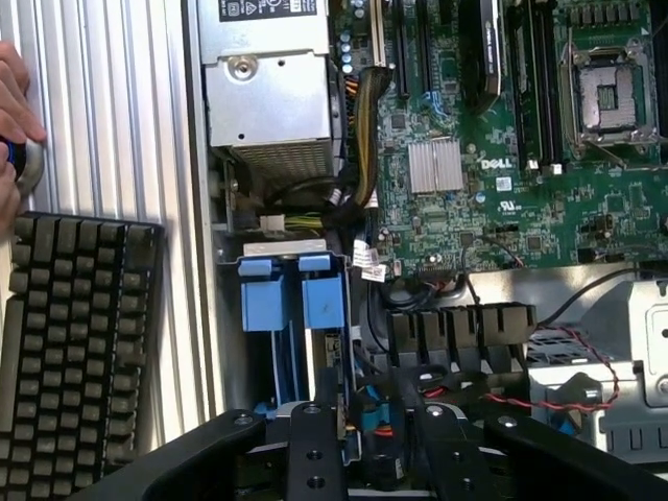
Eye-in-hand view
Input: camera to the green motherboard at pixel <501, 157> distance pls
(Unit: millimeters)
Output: About 358 millimeters
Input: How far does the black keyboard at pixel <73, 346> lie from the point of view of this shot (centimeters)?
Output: About 35.3 centimeters
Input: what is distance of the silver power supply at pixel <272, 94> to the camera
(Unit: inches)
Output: About 8.4 inches
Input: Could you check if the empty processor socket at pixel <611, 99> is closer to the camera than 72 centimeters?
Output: Yes
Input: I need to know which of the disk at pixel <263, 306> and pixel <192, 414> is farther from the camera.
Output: Pixel <192, 414>
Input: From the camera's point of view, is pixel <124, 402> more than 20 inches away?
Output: No
